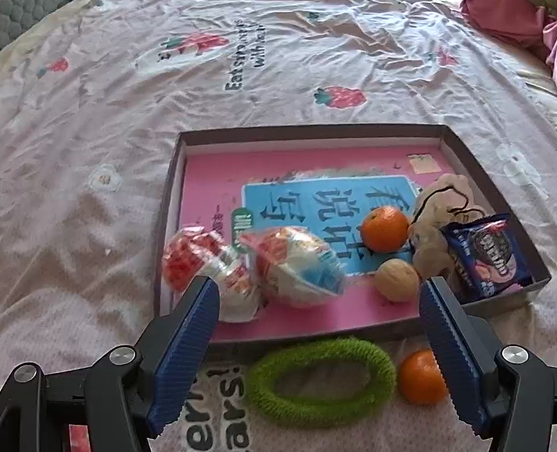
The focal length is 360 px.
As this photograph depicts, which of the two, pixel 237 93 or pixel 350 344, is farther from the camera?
pixel 237 93

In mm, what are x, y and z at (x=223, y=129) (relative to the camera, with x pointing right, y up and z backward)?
(-59, 98, -364)

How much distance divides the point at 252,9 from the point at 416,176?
1.797ft

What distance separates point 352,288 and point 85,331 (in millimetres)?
208

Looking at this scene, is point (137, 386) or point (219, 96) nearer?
point (137, 386)

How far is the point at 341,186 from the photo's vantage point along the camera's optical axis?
35.0 centimetres

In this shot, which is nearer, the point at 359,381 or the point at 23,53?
the point at 359,381

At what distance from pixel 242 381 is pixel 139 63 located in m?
0.474

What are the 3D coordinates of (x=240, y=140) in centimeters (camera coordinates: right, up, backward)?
(-4.0, 8.8, -37.3)

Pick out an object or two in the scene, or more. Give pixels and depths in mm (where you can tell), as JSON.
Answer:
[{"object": "shallow box", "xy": [317, 135], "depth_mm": 379}, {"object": "strawberry-print sheet", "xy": [269, 42], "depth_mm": 560}, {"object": "walnut", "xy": [396, 279], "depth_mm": 246}, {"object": "loose tangerine", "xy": [422, 376], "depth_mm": 203}, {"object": "blue Oreo pack", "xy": [487, 257], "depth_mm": 241}, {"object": "green ring", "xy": [322, 380]}]

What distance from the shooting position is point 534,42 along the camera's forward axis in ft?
2.203

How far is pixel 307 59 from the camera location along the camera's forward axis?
0.531 meters

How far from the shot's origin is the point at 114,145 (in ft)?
1.205

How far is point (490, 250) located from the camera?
243mm

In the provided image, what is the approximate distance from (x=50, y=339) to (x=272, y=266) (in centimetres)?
18.3

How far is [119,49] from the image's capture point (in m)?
0.522

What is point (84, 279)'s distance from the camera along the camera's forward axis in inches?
10.73

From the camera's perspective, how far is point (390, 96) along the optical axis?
0.480 meters
